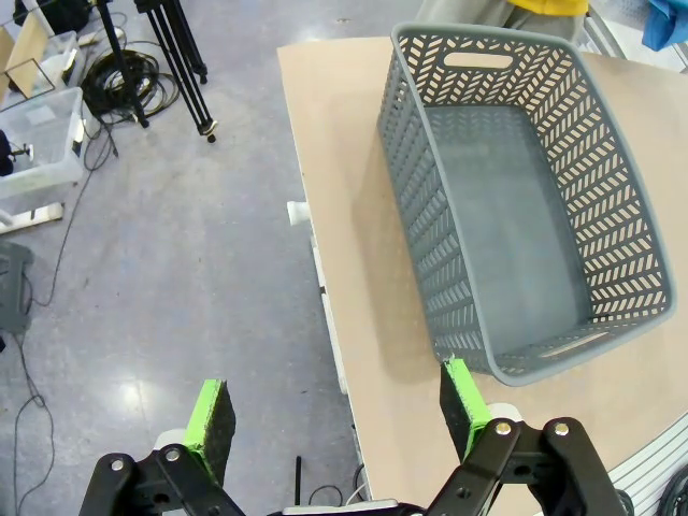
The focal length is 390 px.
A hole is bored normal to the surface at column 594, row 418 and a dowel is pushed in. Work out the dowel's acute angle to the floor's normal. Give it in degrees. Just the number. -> 0
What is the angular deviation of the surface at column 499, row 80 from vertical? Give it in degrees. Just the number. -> 4
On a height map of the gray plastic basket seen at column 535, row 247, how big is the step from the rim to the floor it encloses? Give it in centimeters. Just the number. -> 12
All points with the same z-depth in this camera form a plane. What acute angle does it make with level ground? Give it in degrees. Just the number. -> 16
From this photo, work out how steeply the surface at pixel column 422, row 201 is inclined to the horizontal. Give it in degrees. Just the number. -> 87
